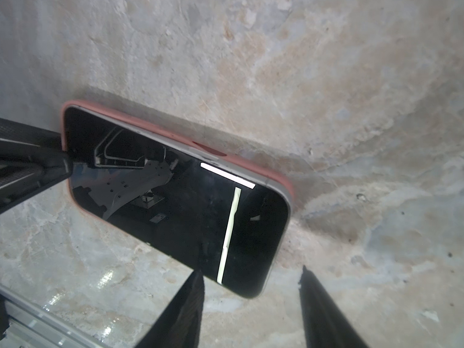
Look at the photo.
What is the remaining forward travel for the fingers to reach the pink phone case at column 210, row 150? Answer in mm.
45 mm.
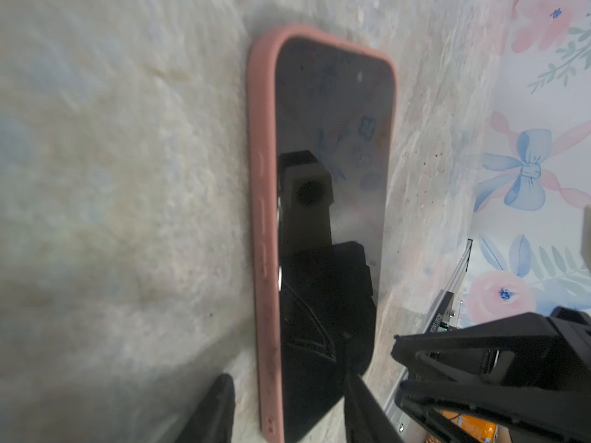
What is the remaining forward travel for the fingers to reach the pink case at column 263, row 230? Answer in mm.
18 mm.
